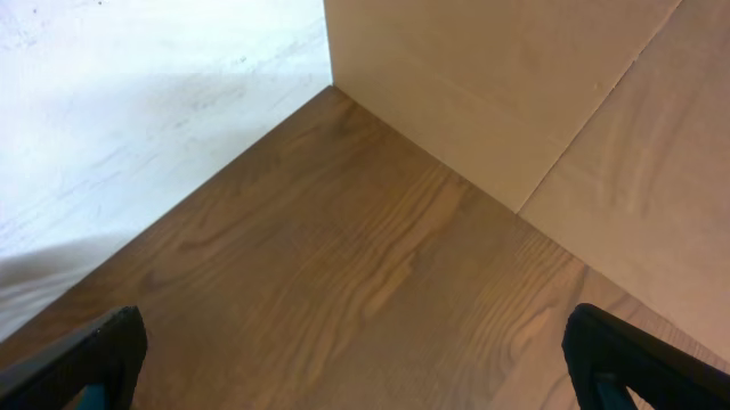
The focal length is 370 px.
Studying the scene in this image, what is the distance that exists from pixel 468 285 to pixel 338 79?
16.81 inches

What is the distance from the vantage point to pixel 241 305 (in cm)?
52.7

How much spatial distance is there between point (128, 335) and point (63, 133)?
43.4 centimetres

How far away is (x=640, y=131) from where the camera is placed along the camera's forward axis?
351 mm

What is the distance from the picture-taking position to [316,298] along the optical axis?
1.734 feet

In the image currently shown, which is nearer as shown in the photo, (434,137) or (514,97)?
(514,97)

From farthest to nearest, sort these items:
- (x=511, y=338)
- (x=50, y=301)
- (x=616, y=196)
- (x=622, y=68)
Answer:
(x=50, y=301)
(x=511, y=338)
(x=616, y=196)
(x=622, y=68)

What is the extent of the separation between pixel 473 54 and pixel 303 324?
40.9 cm

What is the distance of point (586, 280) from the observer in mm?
531

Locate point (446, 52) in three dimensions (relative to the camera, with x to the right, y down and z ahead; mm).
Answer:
(104, -185, 453)

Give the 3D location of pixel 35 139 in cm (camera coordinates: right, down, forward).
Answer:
(-34.9, -6.8, 39.2)

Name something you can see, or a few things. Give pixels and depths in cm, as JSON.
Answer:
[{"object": "wooden table", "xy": [341, 251], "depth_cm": 56.1}, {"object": "tan panel", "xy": [514, 79], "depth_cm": 40.9}, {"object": "white wall", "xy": [136, 103], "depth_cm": 45.0}]

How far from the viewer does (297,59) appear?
2.007 feet

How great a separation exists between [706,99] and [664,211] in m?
0.139

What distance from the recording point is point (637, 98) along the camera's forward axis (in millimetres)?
332

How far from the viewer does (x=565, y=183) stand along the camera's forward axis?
18.30 inches

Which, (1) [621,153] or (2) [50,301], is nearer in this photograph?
(1) [621,153]

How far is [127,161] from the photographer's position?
48.8 centimetres
